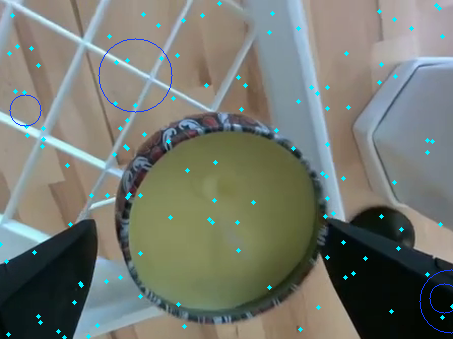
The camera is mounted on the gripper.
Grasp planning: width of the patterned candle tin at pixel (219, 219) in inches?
2.4

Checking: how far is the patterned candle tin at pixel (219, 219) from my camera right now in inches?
4.1

